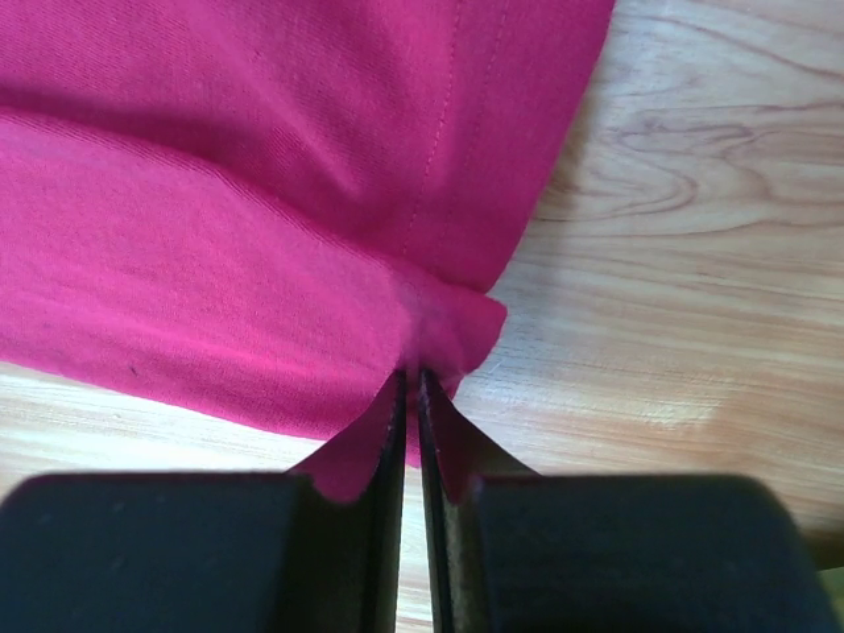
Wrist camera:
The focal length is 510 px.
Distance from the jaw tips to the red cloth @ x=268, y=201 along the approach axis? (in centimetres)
1.0
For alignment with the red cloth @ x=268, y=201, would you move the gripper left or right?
left
